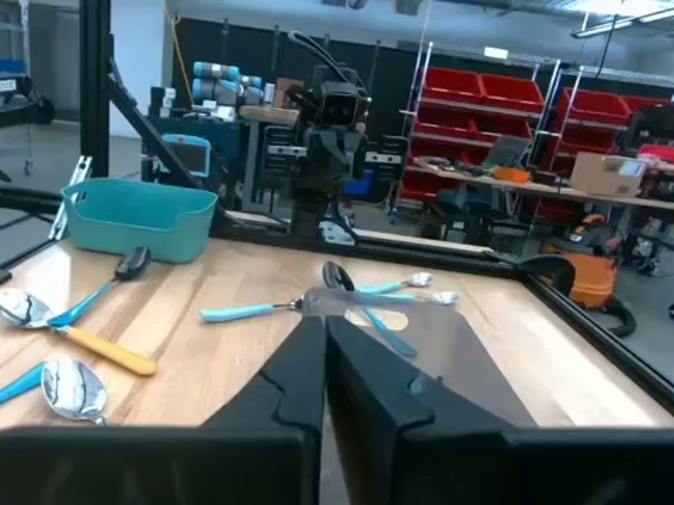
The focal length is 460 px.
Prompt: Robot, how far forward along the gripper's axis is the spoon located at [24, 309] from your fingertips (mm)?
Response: About 297 millimetres.

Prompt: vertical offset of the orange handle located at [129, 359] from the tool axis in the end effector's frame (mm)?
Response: Down 169 millimetres.

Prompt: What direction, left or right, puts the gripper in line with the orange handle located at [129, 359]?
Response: Left.

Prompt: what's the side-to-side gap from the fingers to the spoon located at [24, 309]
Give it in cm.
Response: Left 25.8 centimetres.

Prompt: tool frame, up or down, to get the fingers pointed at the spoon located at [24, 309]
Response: Down.

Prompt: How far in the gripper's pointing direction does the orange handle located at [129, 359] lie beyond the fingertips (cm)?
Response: About 24.3 centimetres.

